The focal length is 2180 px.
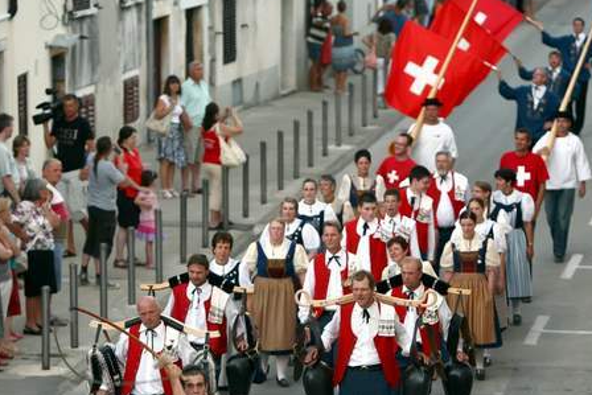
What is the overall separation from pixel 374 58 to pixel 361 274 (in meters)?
22.9

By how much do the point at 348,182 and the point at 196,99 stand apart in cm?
853

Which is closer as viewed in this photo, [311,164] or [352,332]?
[352,332]

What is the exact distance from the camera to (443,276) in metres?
20.0

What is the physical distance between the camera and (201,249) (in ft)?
83.2

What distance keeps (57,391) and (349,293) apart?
3.12 meters

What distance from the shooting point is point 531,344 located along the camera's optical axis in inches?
804

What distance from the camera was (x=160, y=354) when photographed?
14.1 metres

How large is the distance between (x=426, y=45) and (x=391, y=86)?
24.8 inches

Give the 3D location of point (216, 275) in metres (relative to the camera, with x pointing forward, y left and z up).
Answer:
(17.05, 0.63, -0.61)

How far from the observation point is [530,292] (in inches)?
838

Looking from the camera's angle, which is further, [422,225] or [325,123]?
[325,123]

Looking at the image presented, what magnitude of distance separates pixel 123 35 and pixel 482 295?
14744mm

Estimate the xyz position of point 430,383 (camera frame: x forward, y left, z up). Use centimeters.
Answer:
(1574, -97, -134)

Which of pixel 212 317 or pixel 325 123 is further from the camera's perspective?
pixel 325 123

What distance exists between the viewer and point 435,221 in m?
21.2

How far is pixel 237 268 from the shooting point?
1759 centimetres

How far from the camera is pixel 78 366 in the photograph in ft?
63.7

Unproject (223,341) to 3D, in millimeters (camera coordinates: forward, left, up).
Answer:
(16736, 553, -1105)

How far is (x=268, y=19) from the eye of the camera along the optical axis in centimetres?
3973

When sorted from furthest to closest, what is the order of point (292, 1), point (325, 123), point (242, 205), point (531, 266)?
1. point (292, 1)
2. point (325, 123)
3. point (242, 205)
4. point (531, 266)

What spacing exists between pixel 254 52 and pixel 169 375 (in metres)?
26.1

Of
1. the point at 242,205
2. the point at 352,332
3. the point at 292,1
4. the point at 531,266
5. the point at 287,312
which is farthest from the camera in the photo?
the point at 292,1
